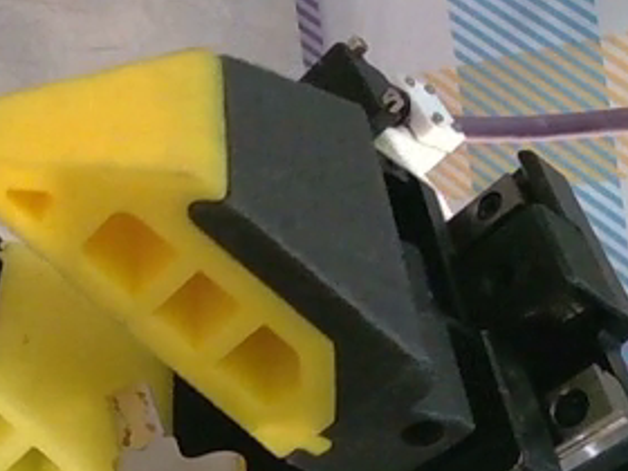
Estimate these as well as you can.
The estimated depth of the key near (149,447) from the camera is 13.8 cm.
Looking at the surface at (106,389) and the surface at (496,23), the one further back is the surface at (496,23).
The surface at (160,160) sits 10.4 cm from the camera.
